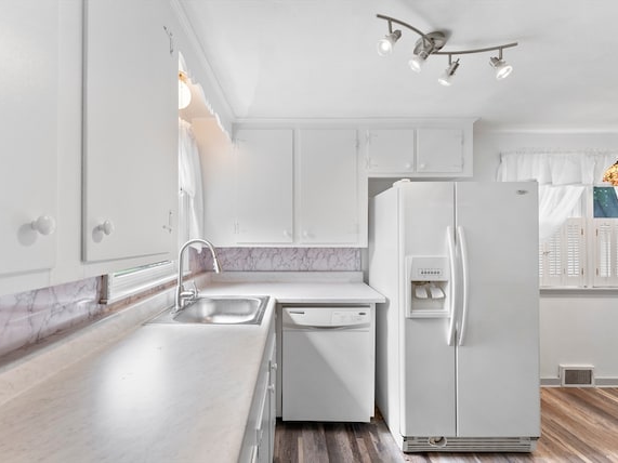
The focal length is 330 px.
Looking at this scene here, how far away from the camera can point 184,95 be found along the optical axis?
1.76m

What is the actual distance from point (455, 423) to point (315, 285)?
138cm

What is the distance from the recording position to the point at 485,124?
2952 mm

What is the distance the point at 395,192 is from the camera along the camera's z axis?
214cm

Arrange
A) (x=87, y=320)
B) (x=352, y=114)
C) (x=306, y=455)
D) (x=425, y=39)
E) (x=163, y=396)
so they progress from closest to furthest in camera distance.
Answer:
(x=163, y=396) < (x=87, y=320) < (x=425, y=39) < (x=306, y=455) < (x=352, y=114)

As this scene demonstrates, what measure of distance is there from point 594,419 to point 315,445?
2096 millimetres

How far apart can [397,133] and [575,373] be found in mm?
2658

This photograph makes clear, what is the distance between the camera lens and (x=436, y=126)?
2742 millimetres

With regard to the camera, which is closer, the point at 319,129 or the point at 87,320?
the point at 87,320

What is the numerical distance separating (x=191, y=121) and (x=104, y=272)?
2.00 meters

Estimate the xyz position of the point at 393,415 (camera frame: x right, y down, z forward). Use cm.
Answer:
(55, 121, 218)

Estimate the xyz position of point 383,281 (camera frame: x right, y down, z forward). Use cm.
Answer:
(54, 37, 242)

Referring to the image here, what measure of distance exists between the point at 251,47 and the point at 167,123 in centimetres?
81

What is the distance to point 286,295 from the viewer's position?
7.62 ft

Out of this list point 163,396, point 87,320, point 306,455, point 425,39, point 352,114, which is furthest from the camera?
point 352,114

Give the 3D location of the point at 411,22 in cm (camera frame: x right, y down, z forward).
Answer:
(46, -95, 150)

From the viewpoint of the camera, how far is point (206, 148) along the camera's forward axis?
107 inches

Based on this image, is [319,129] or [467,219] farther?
[319,129]

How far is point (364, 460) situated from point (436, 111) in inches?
97.2

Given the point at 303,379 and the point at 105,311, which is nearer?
the point at 105,311

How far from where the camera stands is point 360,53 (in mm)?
1748

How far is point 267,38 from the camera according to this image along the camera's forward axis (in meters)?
1.62

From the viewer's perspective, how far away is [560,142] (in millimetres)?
3125
